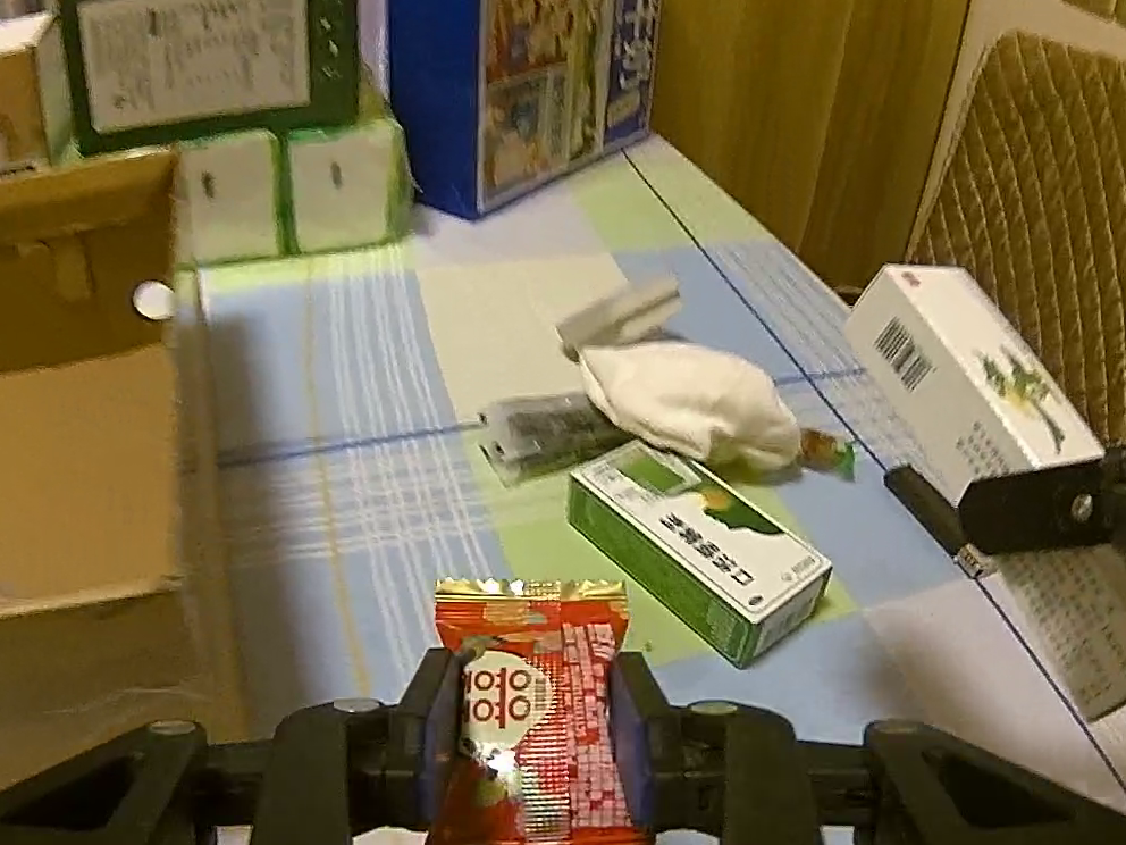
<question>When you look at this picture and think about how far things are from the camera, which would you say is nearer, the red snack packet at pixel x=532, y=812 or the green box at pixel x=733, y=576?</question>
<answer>red snack packet</answer>
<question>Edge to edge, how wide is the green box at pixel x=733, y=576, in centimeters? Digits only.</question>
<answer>6.1</answer>
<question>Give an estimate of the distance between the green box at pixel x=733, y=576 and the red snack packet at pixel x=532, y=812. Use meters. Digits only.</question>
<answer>0.223</answer>
